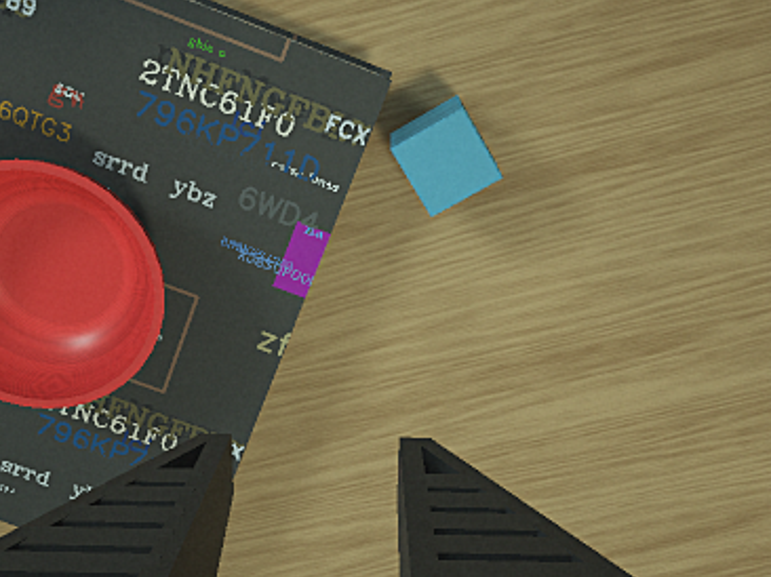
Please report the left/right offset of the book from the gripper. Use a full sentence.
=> Measured left/right from the fingertips, the book sits 5.6 centimeters left.
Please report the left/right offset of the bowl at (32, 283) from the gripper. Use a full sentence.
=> Measured left/right from the fingertips, the bowl sits 10.4 centimeters left.
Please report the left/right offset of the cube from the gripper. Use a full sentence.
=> Measured left/right from the fingertips, the cube sits 3.0 centimeters right.
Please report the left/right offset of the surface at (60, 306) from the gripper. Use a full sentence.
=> Measured left/right from the fingertips, the surface at (60, 306) sits 9.6 centimeters left.
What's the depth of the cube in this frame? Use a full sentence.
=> The camera depth at the cube is 25.9 centimeters.
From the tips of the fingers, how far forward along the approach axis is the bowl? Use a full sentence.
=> The forward distance from the fingertips along the gripper's pointing direction to the bowl is 15.3 centimeters.
